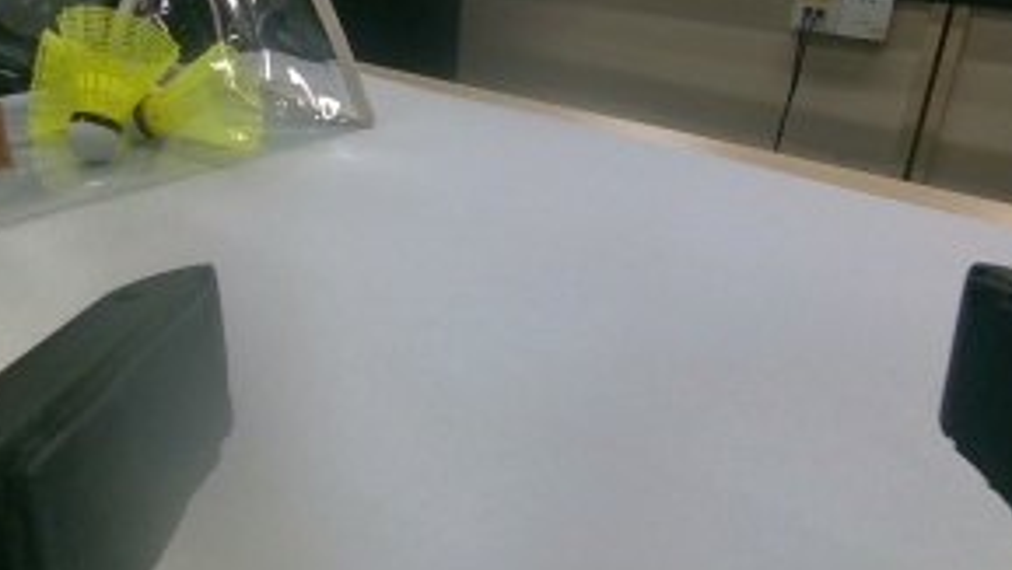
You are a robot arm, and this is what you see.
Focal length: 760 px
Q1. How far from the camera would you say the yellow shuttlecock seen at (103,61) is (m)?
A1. 0.417 m.

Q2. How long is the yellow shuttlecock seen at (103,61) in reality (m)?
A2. around 0.079 m

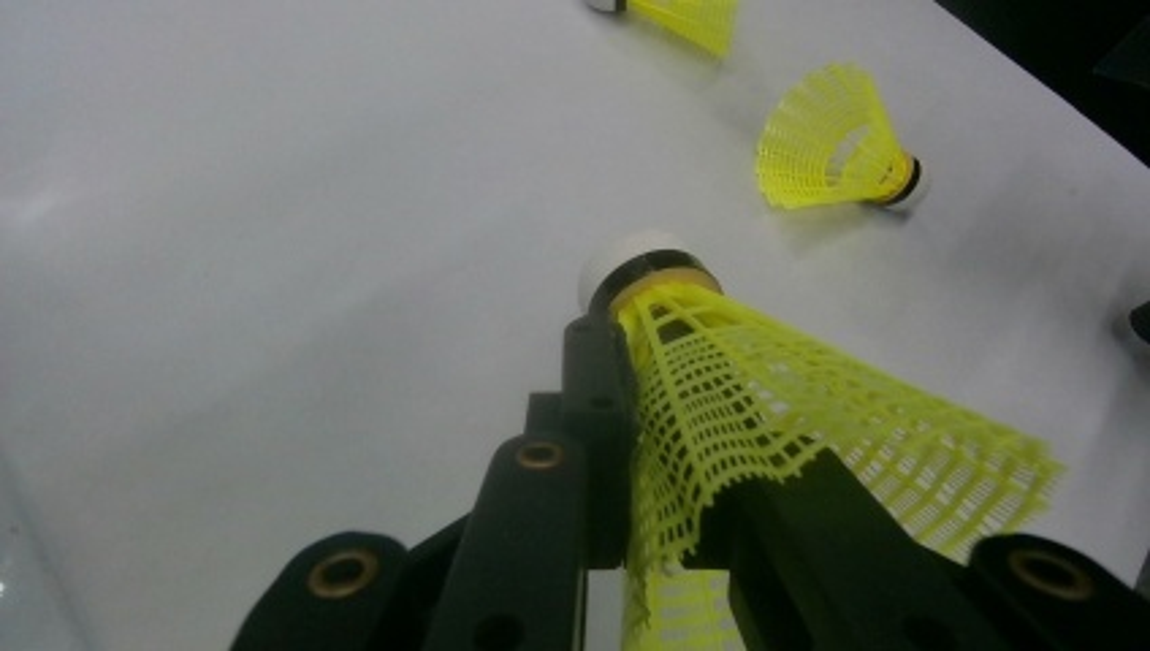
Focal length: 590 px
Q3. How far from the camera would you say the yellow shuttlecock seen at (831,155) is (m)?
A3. 0.282 m.

